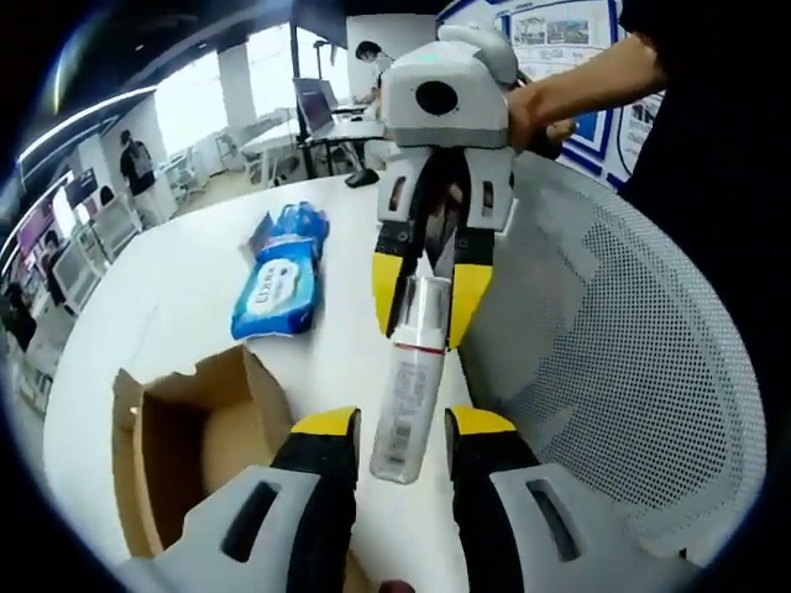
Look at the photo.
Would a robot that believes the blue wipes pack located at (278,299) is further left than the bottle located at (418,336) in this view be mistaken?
no
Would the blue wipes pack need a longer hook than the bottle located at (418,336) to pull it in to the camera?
yes
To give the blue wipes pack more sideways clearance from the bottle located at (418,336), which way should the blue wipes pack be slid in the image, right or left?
left
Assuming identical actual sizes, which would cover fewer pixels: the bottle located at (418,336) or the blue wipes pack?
the blue wipes pack
